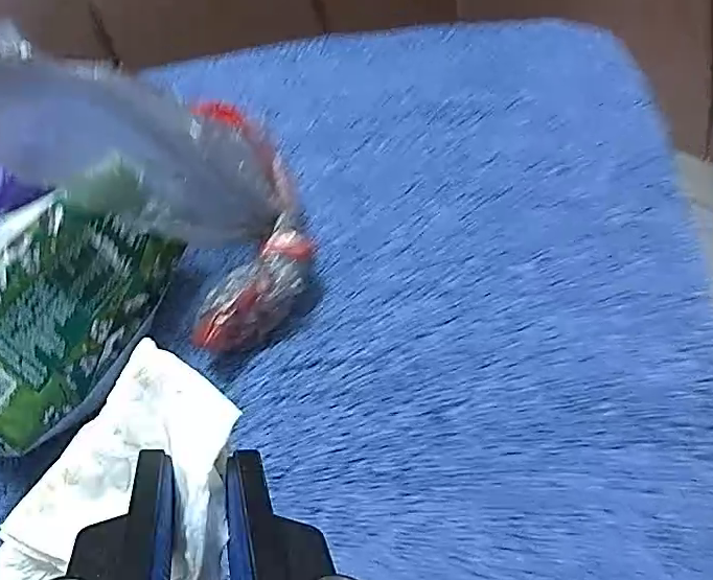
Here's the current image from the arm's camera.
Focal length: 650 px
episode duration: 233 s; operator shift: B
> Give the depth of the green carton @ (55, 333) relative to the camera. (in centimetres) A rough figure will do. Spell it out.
Twenty centimetres.
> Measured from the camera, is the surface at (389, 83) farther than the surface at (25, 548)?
Yes.
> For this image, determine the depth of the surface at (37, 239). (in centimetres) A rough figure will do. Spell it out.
Twenty centimetres.
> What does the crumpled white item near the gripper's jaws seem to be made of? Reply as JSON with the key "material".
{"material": "paper"}
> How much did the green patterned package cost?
The photo doesn't show what the green patterned package cost, so I can't tell.
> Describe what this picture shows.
A gripper's dark jaws are over a crumpled white tissue-like item on a fuzzy blue surface, beside a green patterned package and a clear plastic bag with red parts.
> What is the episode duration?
The episode duration is 233 s.
